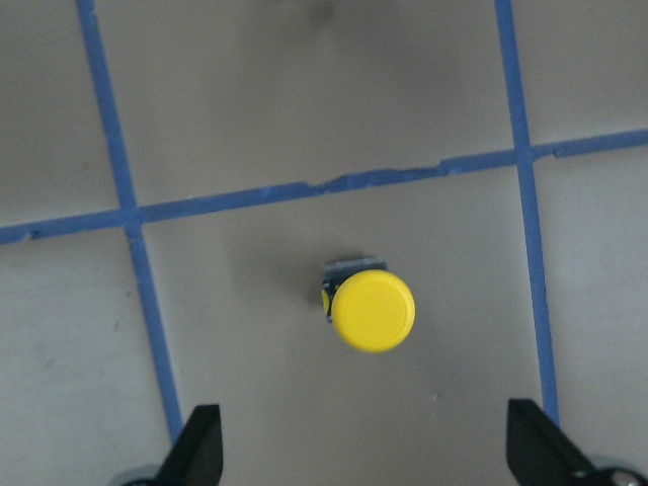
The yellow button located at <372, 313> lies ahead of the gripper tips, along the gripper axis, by 5.5 cm.
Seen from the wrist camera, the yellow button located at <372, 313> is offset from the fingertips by 0.9 cm right.
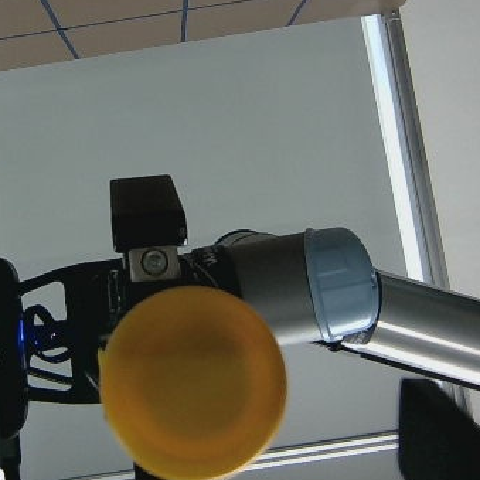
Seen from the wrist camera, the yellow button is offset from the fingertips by 0.2 cm left.
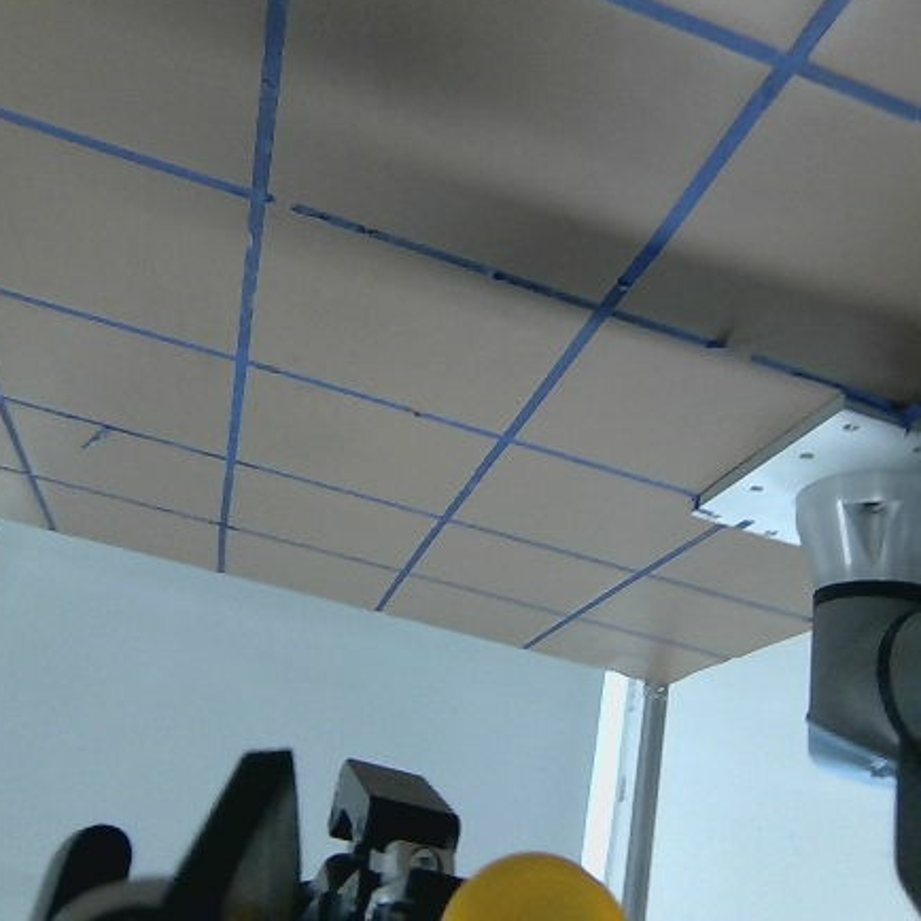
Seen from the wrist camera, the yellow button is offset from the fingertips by 1.0 cm left.
